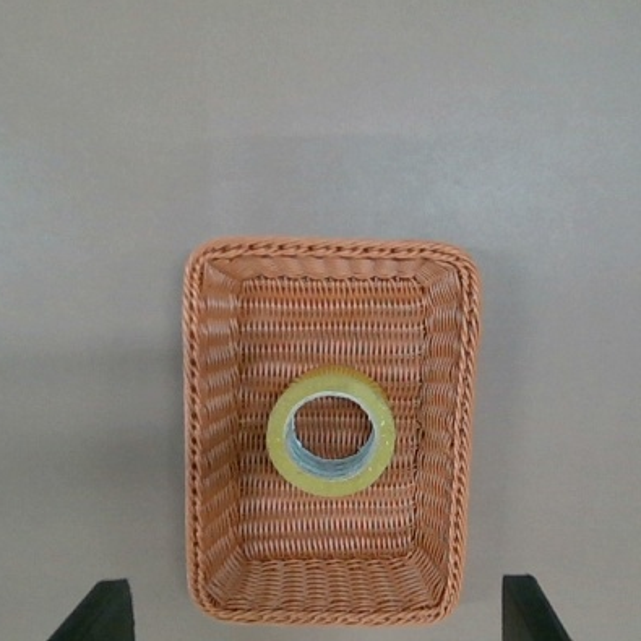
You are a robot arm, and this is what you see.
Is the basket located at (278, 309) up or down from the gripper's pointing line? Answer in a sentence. For pointing at the basket located at (278, 309), the required vertical shift in the end effector's frame is up.
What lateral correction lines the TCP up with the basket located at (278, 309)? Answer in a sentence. In the left-right direction, the basket is displaced from the claw by 59 millimeters to the left.
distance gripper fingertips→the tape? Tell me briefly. Distance from the fingertips to the tape: 384 millimeters.
